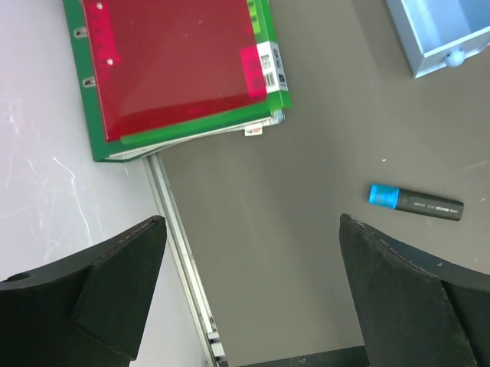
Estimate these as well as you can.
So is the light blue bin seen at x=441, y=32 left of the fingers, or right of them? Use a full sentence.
From the hand's current position, the light blue bin is to the right.
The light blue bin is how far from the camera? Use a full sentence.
As far as I can tell, the light blue bin is 36.1 cm from the camera.
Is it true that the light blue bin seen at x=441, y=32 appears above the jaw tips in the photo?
Yes.
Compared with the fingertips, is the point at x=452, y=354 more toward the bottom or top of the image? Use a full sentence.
The point at x=452, y=354 is nearer the bottom of the image than the fingertips.
